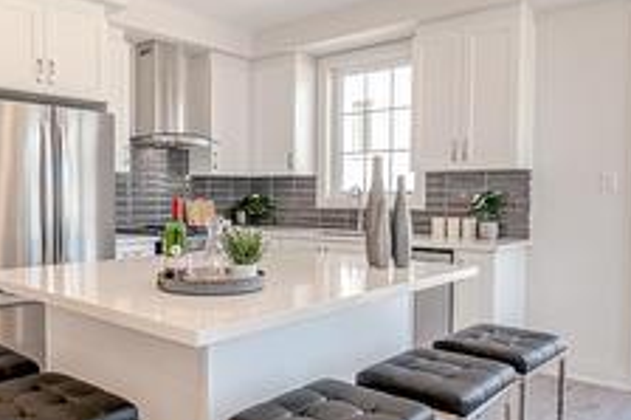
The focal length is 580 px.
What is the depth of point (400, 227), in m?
2.312
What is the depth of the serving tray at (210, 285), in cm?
182.9
